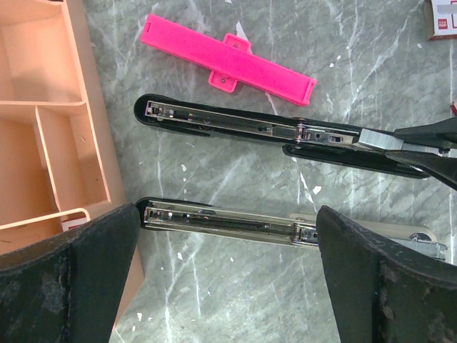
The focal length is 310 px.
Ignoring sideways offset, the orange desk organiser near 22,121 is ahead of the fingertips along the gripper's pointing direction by 10 cm.
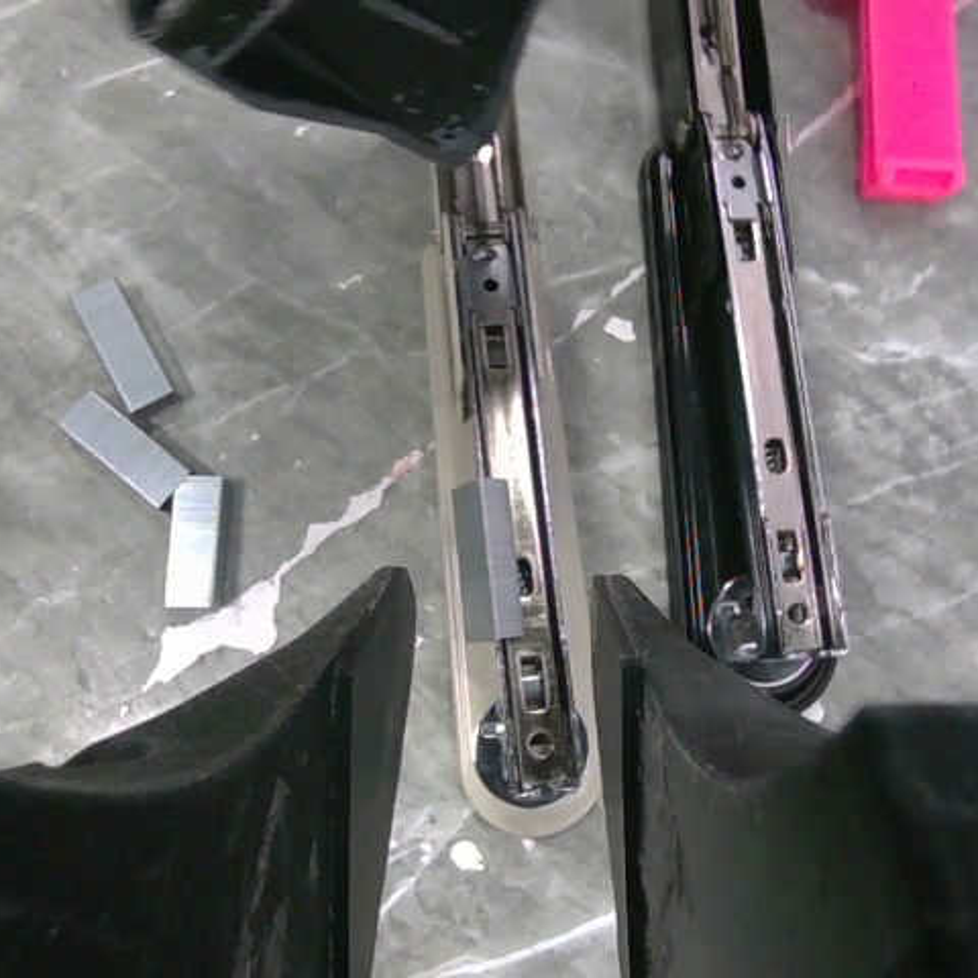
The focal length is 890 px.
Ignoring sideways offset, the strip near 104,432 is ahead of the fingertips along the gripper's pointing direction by 7 cm.
